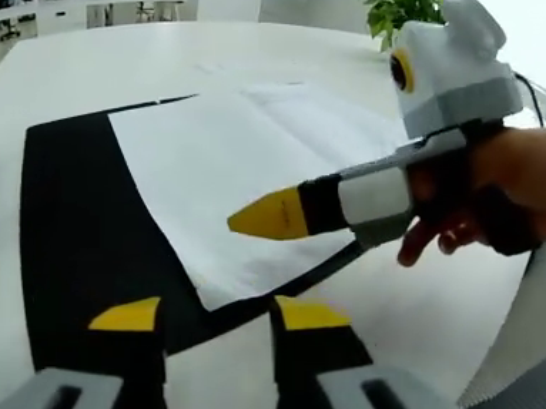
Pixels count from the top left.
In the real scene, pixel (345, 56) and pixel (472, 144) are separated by 82.4 cm, point to point.
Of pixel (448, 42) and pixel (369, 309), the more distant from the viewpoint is pixel (369, 309).
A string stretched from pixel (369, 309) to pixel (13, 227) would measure 28.7 cm.
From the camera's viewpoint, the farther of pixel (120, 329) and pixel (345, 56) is pixel (345, 56).
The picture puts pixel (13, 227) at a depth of 17.8 cm.
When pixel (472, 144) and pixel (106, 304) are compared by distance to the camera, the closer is pixel (472, 144).
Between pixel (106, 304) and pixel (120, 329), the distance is 11.1 cm.
